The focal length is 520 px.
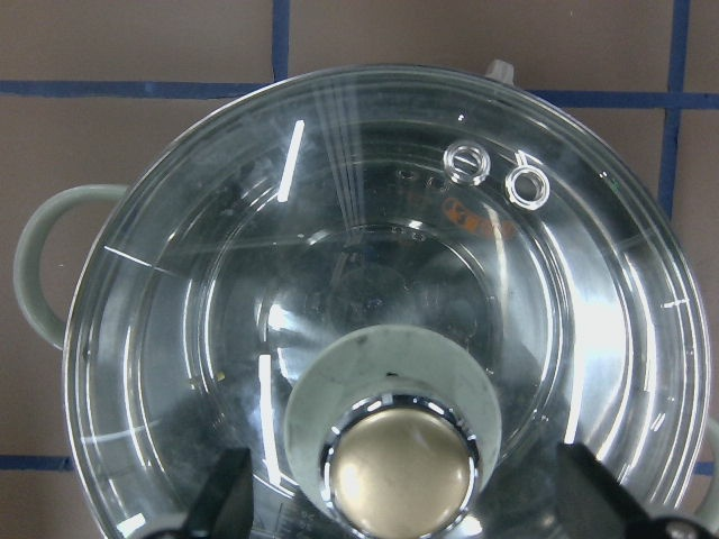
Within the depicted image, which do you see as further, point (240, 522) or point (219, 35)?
point (219, 35)

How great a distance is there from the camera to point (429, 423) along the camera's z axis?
134mm

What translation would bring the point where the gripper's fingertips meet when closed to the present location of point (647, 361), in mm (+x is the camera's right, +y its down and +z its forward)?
(97, -23, 38)

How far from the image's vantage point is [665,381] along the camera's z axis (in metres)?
0.196

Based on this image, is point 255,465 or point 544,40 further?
point 544,40

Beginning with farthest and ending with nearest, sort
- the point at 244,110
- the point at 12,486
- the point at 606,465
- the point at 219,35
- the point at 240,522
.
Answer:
1. the point at 12,486
2. the point at 219,35
3. the point at 606,465
4. the point at 244,110
5. the point at 240,522

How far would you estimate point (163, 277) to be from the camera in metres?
0.200

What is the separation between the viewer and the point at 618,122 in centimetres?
31.5

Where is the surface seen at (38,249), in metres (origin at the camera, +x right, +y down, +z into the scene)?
(-0.127, -0.008, 0.204)

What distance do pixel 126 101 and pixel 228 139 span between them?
16.3 cm

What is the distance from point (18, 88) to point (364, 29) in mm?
209

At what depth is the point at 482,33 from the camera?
309 millimetres

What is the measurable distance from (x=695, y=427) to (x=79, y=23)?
37.2 centimetres

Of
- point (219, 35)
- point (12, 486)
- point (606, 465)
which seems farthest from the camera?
point (12, 486)

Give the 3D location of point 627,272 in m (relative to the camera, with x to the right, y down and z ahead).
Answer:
(0.099, 0.001, 0.195)

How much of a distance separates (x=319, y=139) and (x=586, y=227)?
0.105 metres

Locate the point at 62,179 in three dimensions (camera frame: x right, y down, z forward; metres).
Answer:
(-0.181, -0.055, 0.315)

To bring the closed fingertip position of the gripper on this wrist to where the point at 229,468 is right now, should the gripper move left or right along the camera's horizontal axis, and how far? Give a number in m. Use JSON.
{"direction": "left", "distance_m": 0.045}

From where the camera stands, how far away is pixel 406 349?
152mm

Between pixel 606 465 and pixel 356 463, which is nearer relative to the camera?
pixel 356 463

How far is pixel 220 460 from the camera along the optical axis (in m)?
0.136

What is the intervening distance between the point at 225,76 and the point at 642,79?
0.249 m

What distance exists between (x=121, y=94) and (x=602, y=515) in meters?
0.319

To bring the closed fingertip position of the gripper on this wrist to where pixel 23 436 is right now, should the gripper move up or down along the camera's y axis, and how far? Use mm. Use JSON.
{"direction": "down", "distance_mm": 49}

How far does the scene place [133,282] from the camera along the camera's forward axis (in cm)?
19.4

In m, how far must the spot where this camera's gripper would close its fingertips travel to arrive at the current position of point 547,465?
0.091

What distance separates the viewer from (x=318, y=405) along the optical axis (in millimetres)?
146
